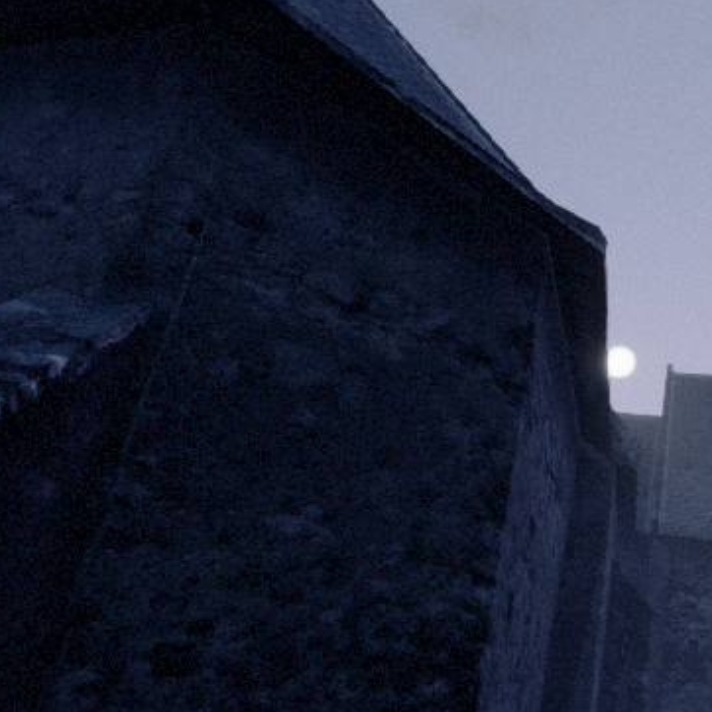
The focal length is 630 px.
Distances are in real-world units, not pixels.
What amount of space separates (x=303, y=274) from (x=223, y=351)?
86 centimetres

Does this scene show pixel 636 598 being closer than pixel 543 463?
No

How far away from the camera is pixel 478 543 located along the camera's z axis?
4832 mm

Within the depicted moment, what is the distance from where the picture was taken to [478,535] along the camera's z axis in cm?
485

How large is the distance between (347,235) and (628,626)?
471 inches

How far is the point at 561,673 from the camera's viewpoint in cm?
935

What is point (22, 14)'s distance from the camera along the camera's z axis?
17.7 ft

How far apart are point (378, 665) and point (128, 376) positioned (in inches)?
99.7

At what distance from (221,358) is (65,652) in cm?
192

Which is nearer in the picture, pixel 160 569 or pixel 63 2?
pixel 160 569

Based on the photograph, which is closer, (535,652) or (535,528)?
(535,528)

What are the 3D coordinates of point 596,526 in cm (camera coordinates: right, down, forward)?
(419, 295, 1015)

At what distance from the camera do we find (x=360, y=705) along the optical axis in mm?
4096

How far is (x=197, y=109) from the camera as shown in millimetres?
4781

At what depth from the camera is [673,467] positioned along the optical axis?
55.7ft

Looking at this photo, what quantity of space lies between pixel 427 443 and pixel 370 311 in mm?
1111

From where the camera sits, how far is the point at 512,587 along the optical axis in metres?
5.53

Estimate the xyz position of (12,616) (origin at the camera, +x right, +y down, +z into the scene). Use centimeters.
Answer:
(-169, 133, 331)

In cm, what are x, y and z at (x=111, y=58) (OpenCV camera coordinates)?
(-173, -214, 527)

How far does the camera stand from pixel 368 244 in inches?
201

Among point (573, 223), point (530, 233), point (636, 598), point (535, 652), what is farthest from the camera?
point (636, 598)

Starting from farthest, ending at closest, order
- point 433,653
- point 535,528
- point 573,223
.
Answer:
point 535,528 → point 573,223 → point 433,653

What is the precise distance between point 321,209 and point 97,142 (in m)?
1.55
